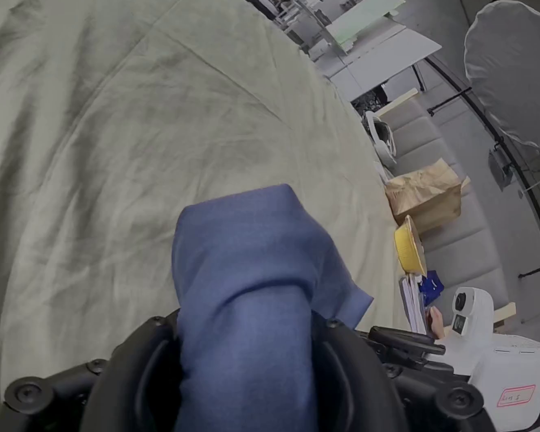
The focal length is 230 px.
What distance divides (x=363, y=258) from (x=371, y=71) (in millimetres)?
3190

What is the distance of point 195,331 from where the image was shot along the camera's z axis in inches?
3.34

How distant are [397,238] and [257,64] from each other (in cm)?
56.3

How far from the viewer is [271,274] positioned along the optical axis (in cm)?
9.6

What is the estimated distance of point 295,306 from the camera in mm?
92

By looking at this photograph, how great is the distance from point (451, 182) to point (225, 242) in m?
0.760

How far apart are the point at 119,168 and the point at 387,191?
2.582ft

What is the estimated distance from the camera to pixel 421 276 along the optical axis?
71.0 centimetres

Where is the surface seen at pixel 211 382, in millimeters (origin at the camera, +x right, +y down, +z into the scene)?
(-20, 62, 70)

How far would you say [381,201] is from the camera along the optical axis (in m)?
0.606

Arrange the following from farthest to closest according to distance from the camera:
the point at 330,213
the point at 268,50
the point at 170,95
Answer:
the point at 268,50, the point at 330,213, the point at 170,95

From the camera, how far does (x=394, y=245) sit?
0.555 meters

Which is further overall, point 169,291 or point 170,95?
point 170,95

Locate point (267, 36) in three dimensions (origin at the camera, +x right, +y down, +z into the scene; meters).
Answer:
(0.006, -0.468, 0.484)

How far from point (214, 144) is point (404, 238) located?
0.596m

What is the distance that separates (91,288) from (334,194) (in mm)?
305

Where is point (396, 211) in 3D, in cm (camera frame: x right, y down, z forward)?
(40.8, -1.3, 67.6)

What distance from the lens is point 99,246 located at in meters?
0.081

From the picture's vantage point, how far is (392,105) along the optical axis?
1115 millimetres

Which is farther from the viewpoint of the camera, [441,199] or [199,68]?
[441,199]

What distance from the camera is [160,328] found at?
0.270 feet

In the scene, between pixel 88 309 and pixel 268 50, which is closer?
pixel 88 309

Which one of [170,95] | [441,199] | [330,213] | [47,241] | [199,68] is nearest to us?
[47,241]
